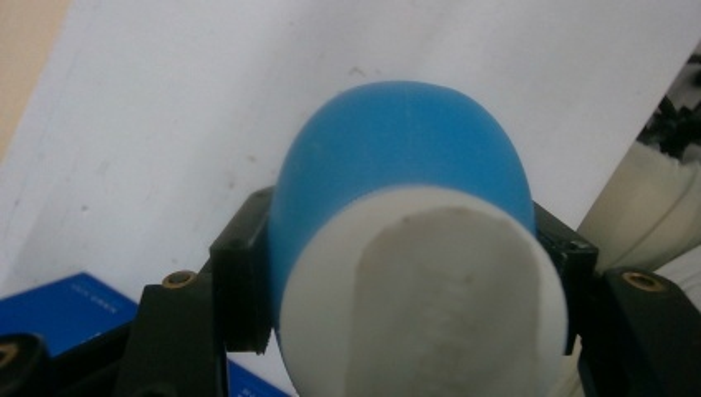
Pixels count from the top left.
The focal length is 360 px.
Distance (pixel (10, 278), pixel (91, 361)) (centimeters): 41.1
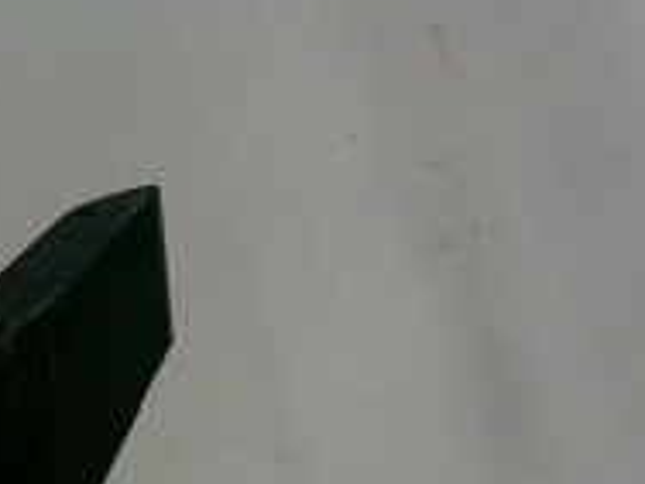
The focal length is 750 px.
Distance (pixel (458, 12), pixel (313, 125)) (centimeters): 6.2
